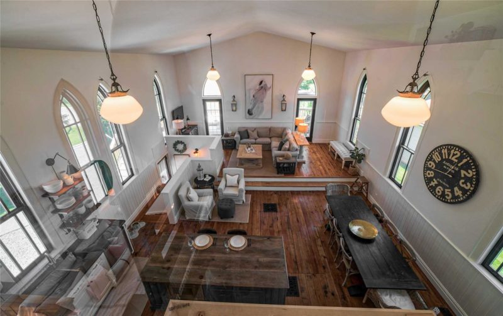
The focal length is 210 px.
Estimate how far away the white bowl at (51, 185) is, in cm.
307.2
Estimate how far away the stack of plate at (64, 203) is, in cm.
327.6
